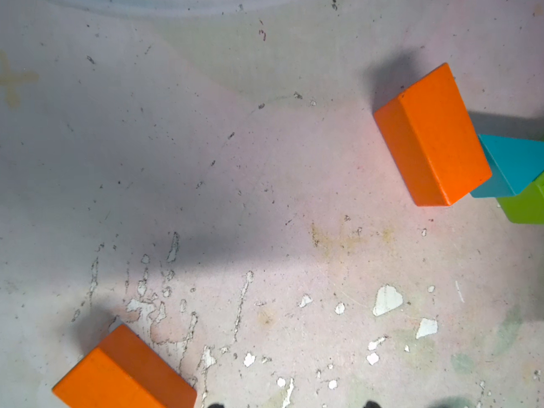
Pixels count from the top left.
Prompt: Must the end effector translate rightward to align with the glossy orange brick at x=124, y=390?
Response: No

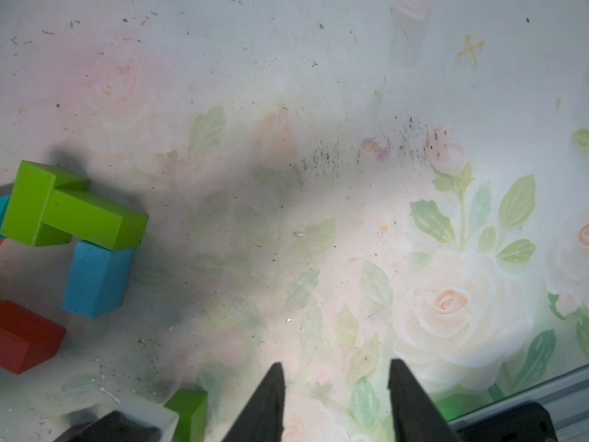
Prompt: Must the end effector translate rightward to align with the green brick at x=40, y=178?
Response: No

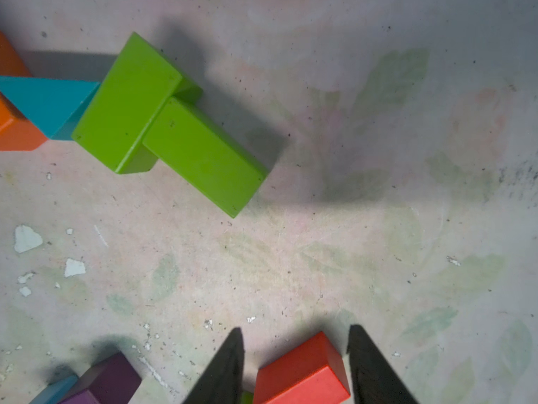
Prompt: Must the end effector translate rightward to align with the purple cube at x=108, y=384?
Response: No

